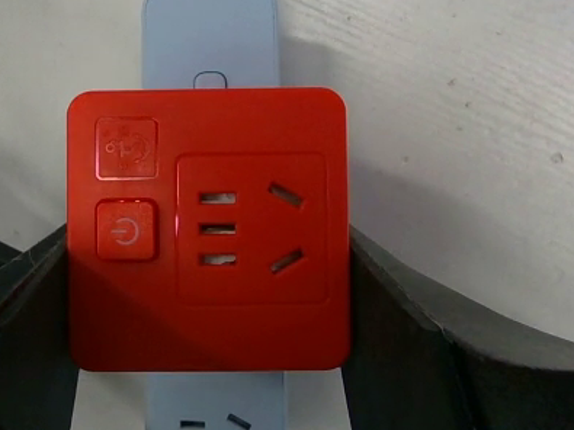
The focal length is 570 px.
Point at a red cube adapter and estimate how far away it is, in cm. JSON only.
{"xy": [207, 212], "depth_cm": 11.8}
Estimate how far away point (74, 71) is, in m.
0.265
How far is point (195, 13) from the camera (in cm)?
18.0
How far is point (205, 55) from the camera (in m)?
0.179
